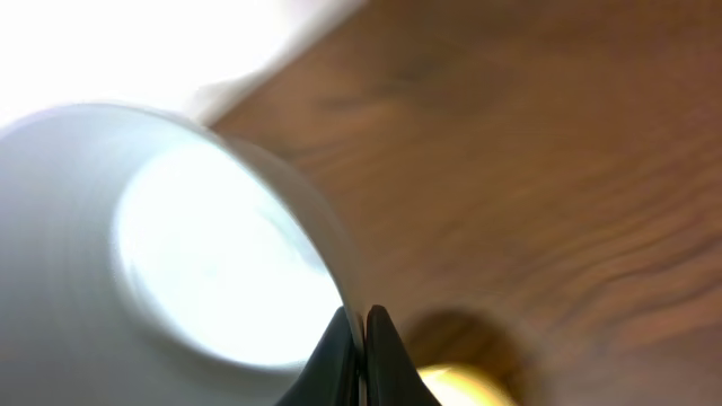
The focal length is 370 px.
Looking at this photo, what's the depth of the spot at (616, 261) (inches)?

10.1

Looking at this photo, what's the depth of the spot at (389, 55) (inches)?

13.5

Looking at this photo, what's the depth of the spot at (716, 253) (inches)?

9.2

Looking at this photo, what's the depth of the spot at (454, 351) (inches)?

12.0

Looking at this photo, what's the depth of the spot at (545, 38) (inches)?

11.2

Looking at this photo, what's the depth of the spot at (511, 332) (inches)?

11.2

